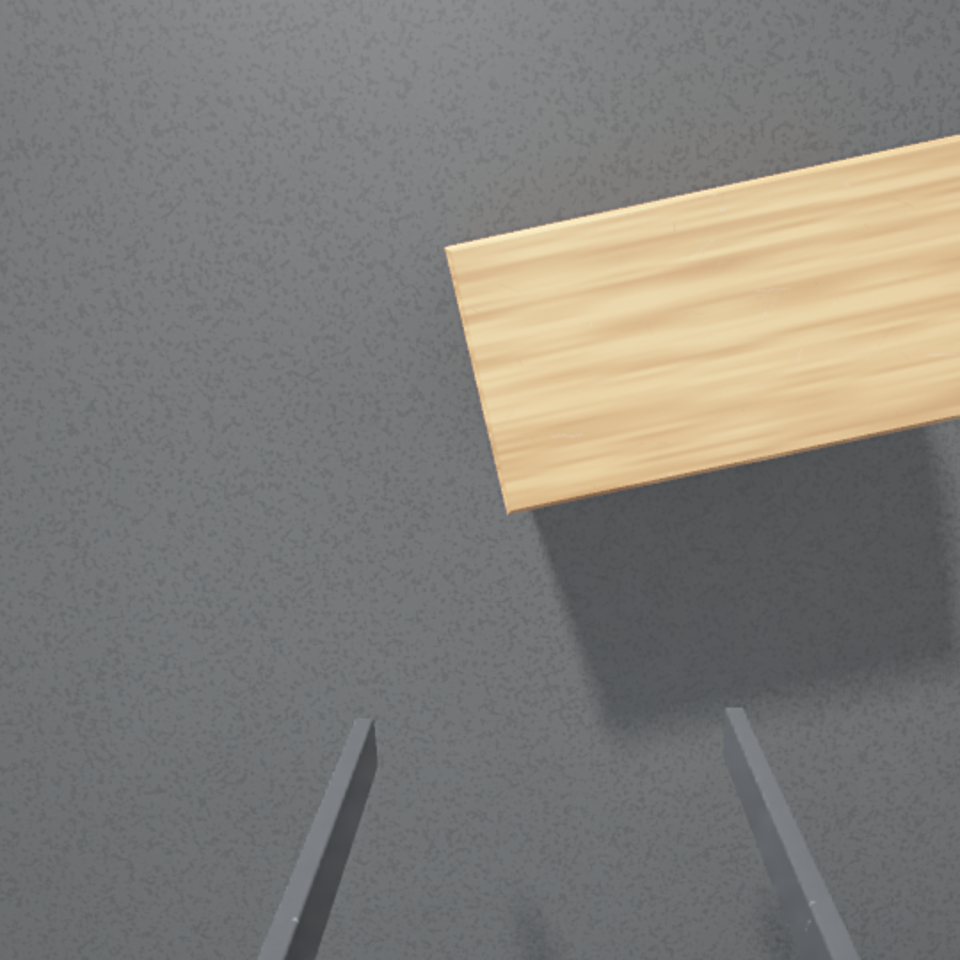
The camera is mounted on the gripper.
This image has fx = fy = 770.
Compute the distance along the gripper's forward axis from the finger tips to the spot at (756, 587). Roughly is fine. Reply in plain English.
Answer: Ignoring sideways offset, the spot at (756, 587) is ahead of the fingertips along the approach axis by 7 cm.
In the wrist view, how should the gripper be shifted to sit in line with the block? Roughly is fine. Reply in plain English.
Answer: The lateral and vertical move bringing the gripper in line with the block is 4 cm to the right and 8 cm up.
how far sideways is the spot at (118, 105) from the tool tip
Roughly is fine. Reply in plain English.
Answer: The left-right offset of the spot at (118, 105) with respect to the end effector is 10 cm to the left.
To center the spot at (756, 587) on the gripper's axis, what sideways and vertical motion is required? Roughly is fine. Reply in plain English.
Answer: Aligning the claw with the spot at (756, 587) in the gripper's frame takes 6 cm to the right and 0 cm up.
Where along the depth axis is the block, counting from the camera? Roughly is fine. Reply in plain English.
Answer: The scene depth at the block is 14 cm.
